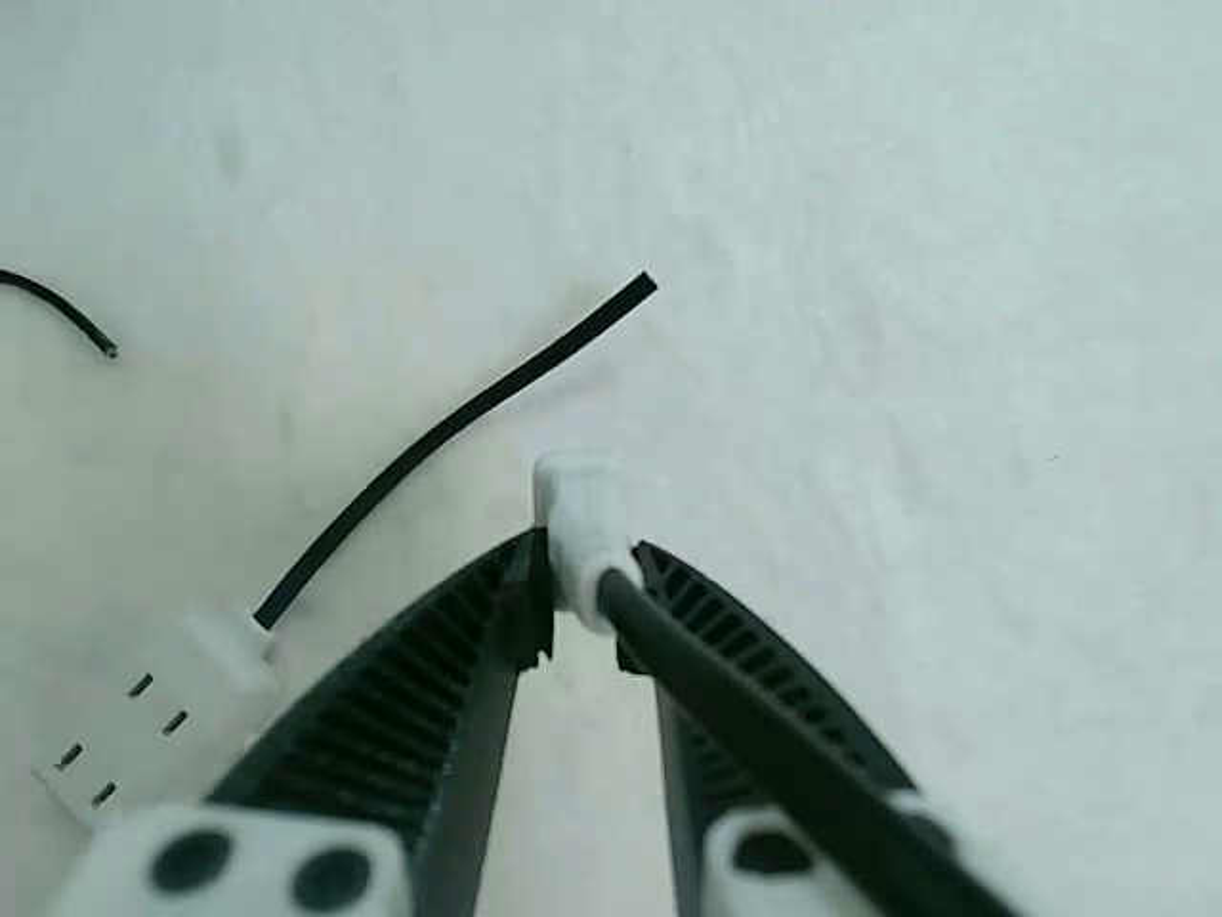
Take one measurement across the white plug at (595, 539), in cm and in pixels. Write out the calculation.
True size: about 1.2 cm
Edges: (549, 551), (627, 532)
Apparent size = sqrt((627 - 549)^2 + (551 - 532)^2) = 80 px
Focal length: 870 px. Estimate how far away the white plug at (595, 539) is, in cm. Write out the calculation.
Distance = focal length * true size / apparent size = 870 * 1.2 / 80 = 13.1 cm
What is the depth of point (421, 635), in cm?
10.7
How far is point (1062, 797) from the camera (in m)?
0.194
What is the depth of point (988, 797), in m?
0.196
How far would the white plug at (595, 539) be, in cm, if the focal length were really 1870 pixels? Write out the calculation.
Distance = focal length * true size / apparent size = 1870 * 1.2 / 80 = 28.1 cm
